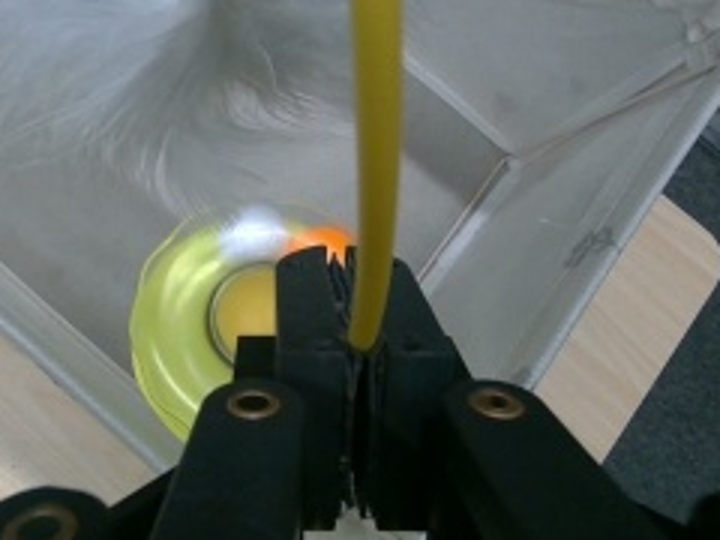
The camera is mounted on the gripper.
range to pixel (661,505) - 113.7 cm
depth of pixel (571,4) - 32.6 cm
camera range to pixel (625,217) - 24.2 cm
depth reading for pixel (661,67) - 30.9 cm
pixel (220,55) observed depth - 40.9 cm
